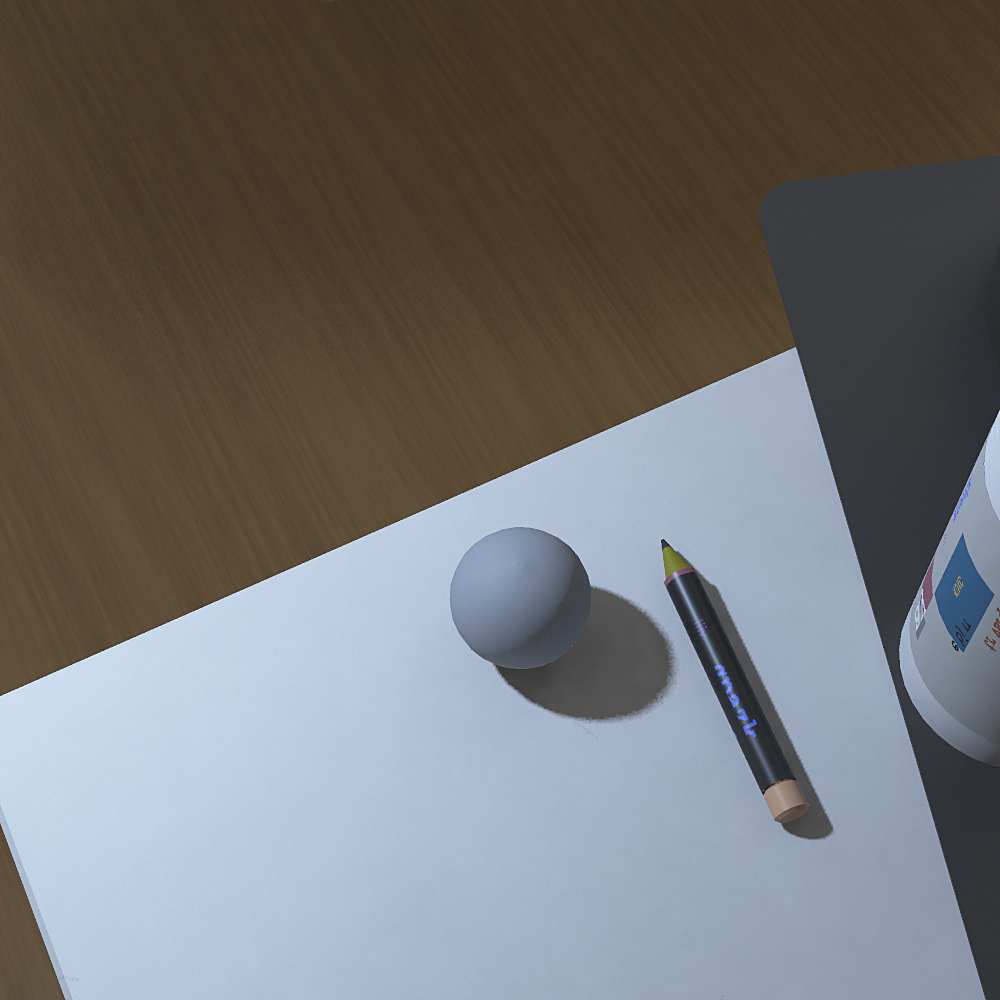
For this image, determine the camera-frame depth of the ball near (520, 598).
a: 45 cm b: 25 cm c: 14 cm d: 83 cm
a: 45 cm
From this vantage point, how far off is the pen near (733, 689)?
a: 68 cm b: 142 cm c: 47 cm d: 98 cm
c: 47 cm
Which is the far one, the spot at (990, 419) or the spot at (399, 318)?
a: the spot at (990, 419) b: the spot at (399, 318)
b: the spot at (399, 318)
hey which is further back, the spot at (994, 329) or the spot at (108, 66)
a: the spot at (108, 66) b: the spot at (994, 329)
a: the spot at (108, 66)
